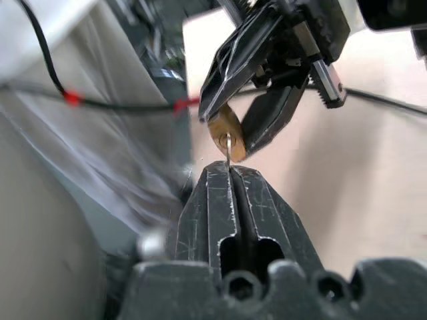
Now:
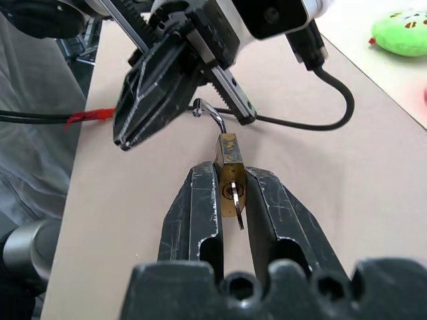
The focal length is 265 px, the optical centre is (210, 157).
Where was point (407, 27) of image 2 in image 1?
out of view
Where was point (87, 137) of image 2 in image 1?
[198, 142]
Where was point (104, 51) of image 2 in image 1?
[192, 57]
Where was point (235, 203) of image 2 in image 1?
moved
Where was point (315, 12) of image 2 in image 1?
out of view
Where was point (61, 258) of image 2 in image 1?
hidden
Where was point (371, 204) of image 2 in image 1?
out of view
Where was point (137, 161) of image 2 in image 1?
[253, 159]
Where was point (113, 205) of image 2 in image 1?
hidden
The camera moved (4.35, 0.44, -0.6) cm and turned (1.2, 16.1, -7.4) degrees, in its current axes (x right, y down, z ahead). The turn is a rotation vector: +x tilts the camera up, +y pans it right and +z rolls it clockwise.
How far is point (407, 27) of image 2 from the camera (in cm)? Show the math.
Match in image 1: out of view, so can't triangulate
Estimated depth ≈ 37.3 cm
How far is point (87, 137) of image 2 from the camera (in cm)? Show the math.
Match in image 1: (198, 142)
Lens distortion: small
With the camera's turn undone = (198, 142) rotated by (-1.2, -16.1, 7.4) degrees = (122, 140)
Shift in x = 122 - 87 = 35 px
Pixels from centre = 122 - 210 = -88 px
Depth = (focal length × move right - pixels from centre × move ahead) / shift = (265 × 4.35 - (-88) × (-0.6)) / 35 = (1152.75 - 52.8) / 35 = 1099.95 / 35 = 31.4 cm
